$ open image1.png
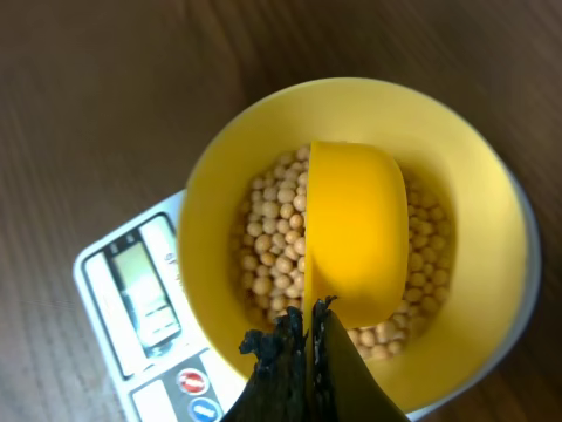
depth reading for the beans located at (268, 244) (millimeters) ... 164
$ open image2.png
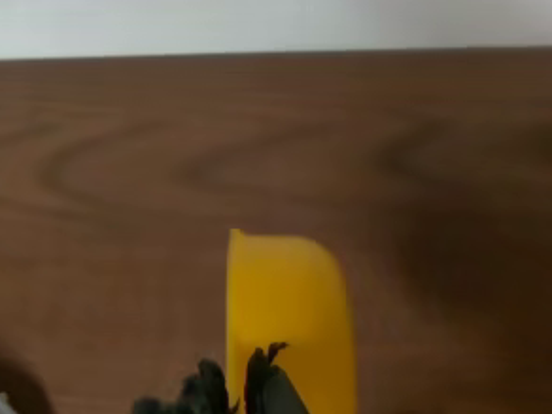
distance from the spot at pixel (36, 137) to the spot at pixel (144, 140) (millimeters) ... 86
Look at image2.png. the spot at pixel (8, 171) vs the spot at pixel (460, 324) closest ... spot at pixel (460, 324)
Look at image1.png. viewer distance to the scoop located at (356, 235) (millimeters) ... 105
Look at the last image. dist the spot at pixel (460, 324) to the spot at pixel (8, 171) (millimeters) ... 326
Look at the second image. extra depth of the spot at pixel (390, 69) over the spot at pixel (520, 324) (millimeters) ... 95
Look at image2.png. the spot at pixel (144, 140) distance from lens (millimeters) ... 440
